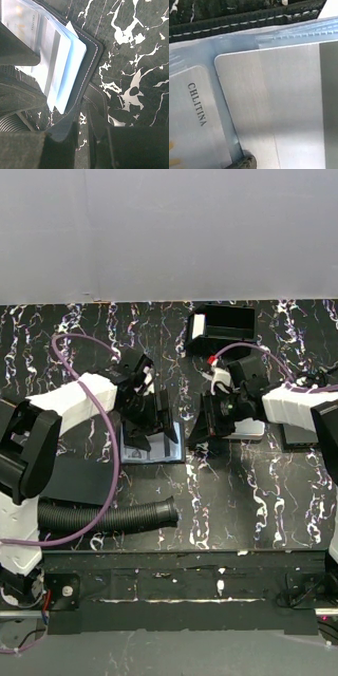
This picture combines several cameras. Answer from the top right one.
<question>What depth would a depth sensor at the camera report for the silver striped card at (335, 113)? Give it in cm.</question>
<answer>roughly 13.8 cm</answer>
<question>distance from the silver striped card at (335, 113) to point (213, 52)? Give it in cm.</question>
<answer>roughly 5.6 cm</answer>
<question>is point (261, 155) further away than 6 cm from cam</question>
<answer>yes</answer>
